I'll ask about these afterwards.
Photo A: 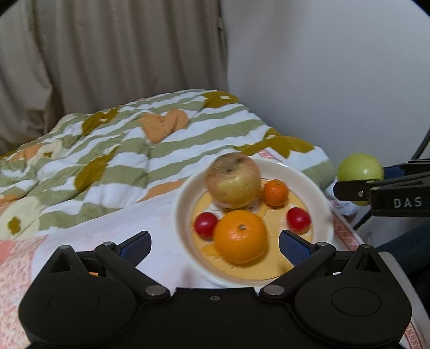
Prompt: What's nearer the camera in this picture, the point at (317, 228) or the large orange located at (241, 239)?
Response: I'd say the large orange located at (241, 239).

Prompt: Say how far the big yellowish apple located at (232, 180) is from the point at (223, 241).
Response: Roughly 7.2 centimetres in a straight line.

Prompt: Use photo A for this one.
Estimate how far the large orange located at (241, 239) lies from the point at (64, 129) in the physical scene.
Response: Estimated: 110.9 centimetres.

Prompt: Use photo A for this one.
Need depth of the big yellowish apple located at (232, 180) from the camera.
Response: Depth: 23.1 centimetres.

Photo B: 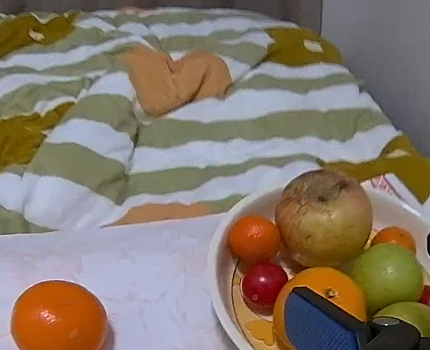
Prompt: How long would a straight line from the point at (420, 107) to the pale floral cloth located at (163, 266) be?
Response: Roughly 85.9 centimetres.

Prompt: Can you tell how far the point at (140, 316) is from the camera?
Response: I'd estimate 31.3 centimetres.

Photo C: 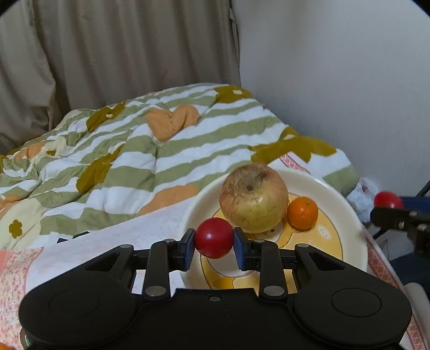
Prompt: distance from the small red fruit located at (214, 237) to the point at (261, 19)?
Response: 104.0 centimetres

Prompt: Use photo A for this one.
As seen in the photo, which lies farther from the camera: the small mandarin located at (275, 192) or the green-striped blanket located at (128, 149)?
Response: The green-striped blanket is further away.

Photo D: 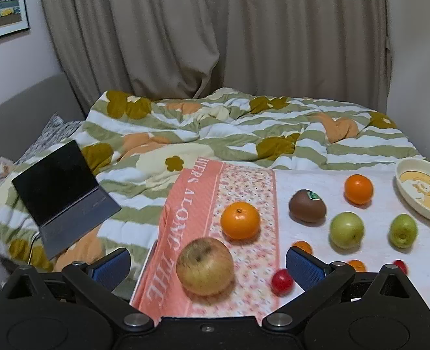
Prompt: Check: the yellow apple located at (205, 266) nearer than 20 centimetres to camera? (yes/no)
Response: no

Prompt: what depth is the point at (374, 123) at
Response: It's 102.2 centimetres away.

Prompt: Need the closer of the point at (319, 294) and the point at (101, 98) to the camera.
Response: The point at (319, 294), I think.

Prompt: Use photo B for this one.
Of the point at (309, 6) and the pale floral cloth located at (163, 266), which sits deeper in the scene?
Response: My answer is the point at (309, 6).

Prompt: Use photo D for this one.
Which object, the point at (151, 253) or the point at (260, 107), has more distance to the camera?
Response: The more distant is the point at (260, 107).

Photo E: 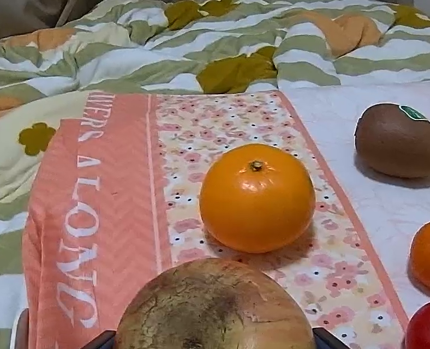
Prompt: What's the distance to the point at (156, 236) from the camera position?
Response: Around 22.6 centimetres.

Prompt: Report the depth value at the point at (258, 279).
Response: 12.7 centimetres from the camera.

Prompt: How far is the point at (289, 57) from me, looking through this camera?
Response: Around 73.4 centimetres.

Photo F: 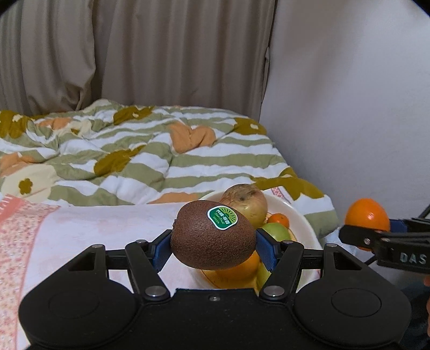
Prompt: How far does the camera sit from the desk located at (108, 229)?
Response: Maybe 27.3 centimetres.

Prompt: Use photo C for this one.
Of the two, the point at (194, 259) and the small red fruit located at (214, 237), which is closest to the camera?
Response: Looks like the small red fruit located at (214, 237).

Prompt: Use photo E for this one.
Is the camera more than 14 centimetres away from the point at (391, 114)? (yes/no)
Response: yes

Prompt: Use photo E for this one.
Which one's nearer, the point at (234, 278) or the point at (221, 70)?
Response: Pretty sure it's the point at (234, 278).

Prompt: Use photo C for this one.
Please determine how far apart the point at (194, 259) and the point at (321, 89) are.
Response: roughly 76.3 centimetres

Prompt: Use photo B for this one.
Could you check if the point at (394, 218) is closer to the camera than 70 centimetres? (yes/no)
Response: yes

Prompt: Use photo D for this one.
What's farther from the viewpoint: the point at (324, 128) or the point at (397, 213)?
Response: The point at (324, 128) is the farther one.

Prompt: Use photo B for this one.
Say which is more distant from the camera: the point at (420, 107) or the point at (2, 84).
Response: I'd go with the point at (420, 107).

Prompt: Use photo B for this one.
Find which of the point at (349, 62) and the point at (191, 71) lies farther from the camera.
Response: The point at (349, 62) is farther.

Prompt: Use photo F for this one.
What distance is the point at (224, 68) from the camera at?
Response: The depth is 119.2 centimetres.

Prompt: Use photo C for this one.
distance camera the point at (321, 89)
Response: About 63.1 centimetres.

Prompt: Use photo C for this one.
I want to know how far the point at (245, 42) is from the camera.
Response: About 90.2 centimetres.

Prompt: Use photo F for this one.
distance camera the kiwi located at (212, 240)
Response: Roughly 12.1 centimetres.

